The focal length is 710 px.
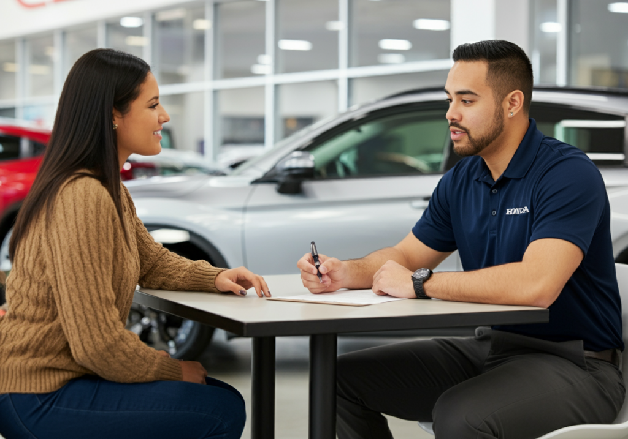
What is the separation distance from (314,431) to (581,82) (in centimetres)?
653

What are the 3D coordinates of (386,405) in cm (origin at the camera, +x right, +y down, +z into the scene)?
(22, 56, 213)

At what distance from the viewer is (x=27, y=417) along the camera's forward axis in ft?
4.99

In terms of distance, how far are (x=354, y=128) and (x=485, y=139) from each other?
1.89m

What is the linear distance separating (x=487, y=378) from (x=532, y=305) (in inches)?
8.8

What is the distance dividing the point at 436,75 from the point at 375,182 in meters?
4.60

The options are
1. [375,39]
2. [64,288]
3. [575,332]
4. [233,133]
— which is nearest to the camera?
[64,288]

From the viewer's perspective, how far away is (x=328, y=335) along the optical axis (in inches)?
65.8

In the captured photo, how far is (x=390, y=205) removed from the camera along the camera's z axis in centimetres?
378

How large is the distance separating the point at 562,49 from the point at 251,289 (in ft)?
20.3

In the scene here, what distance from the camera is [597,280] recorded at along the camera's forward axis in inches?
75.7

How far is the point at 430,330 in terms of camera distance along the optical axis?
391 cm

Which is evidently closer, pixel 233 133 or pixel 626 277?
pixel 626 277

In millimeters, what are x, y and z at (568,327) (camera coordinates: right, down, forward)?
(682, 290, 1897)

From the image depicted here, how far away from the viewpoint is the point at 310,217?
3.87 m

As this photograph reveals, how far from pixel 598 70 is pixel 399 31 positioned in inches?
103

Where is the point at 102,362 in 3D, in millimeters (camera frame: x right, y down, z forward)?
(-454, 307, 1524)

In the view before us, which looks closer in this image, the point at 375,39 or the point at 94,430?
the point at 94,430

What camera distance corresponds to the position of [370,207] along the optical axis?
380 centimetres

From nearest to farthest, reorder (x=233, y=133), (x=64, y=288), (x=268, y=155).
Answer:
(x=64, y=288) → (x=268, y=155) → (x=233, y=133)

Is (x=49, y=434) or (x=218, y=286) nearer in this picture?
(x=49, y=434)

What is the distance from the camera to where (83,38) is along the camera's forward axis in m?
13.1

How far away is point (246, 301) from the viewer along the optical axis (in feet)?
5.99
